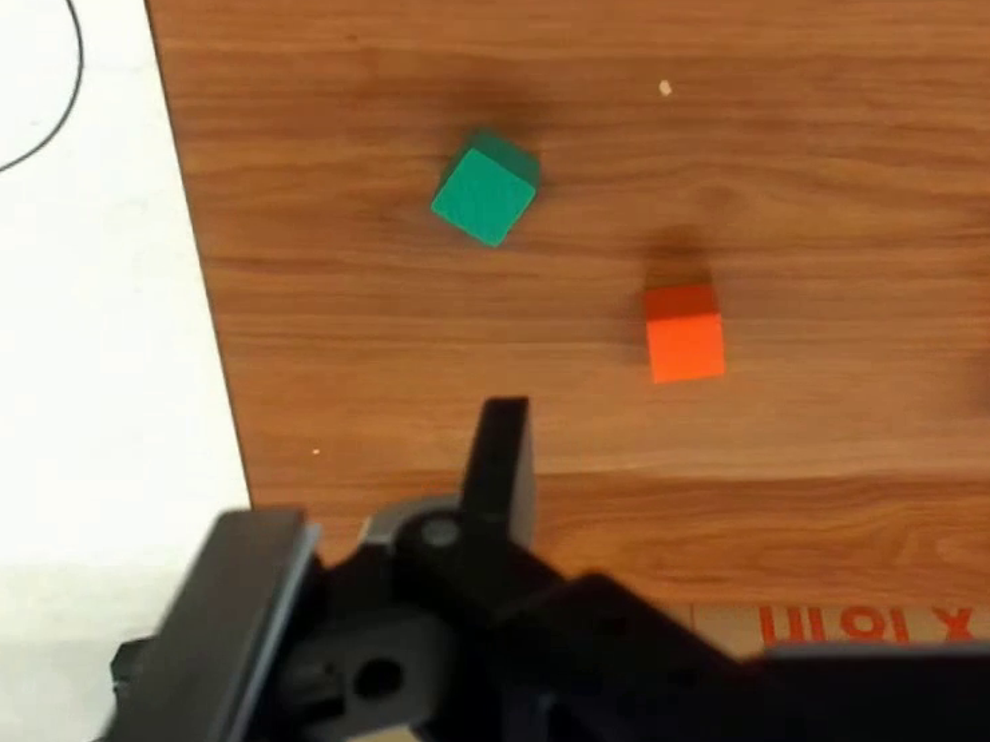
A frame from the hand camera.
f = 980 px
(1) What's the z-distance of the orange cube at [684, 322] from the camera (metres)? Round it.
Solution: Approx. 0.39 metres
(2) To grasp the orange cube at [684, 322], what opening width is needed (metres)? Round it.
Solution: Approx. 0.03 metres
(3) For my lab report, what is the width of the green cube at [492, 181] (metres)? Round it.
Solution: Approx. 0.03 metres
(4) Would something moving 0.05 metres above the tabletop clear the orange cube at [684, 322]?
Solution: Yep
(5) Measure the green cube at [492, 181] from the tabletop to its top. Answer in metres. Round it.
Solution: Approx. 0.03 metres
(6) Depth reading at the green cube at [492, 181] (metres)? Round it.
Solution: Approx. 0.36 metres
